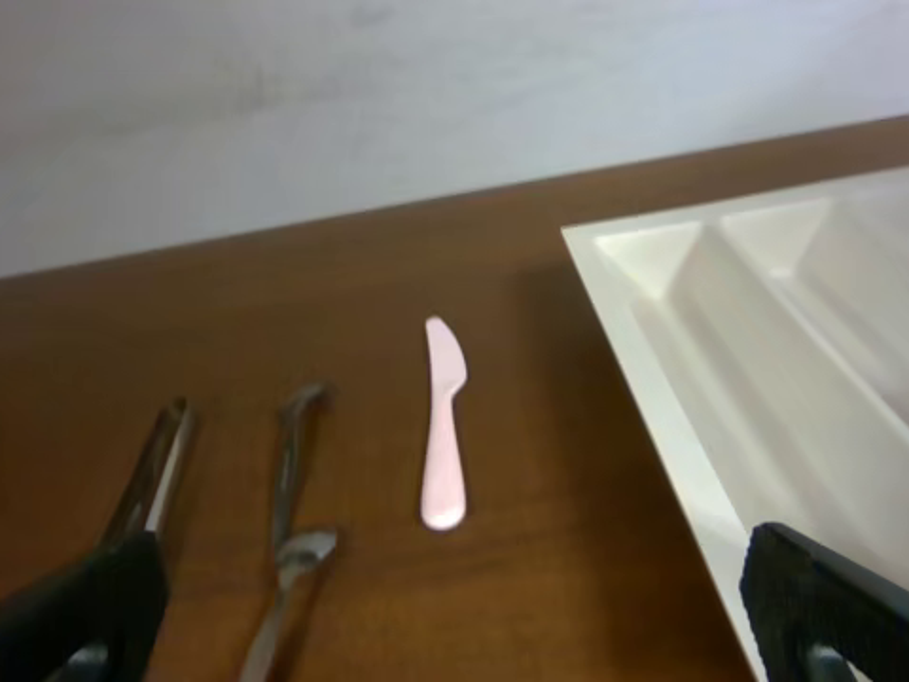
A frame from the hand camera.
How far apart are the jaw tips and the white plastic utensil @ column 442, row 508 (meters)?

0.210 meters

